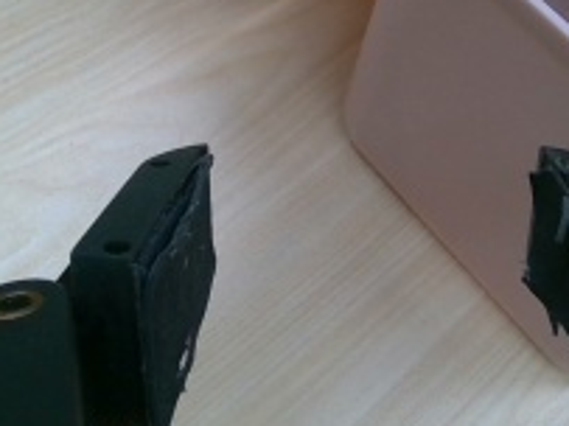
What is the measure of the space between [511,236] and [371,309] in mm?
62

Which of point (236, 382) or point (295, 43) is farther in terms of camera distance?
point (295, 43)

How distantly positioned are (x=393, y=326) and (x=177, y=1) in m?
0.168

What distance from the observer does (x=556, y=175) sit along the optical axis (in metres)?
0.091

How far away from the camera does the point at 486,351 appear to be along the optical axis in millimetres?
228

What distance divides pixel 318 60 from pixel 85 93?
9.9 centimetres

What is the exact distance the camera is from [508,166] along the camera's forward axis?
0.169m

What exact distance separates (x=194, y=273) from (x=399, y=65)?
11.8cm

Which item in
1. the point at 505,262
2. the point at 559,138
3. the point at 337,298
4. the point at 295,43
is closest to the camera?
the point at 559,138

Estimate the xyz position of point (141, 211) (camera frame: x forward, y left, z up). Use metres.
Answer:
(0.080, 0.018, 0.000)

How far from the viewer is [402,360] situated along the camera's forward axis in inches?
8.85

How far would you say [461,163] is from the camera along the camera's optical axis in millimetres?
189

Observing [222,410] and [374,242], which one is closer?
[222,410]

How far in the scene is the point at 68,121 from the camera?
24.5 centimetres

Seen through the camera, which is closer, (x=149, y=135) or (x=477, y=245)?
(x=477, y=245)

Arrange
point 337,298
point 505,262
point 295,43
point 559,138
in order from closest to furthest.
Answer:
point 559,138 → point 505,262 → point 337,298 → point 295,43

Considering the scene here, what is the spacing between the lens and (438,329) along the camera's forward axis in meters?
0.229

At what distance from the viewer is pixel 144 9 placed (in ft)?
0.871

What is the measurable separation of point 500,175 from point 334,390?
0.097m

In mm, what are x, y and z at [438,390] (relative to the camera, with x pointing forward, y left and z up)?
(222, -56, -64)

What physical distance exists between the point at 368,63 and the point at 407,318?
3.79 inches

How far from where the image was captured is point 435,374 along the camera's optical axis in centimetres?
22.4

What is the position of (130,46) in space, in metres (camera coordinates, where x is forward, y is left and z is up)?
(0.259, 0.065, 0.071)
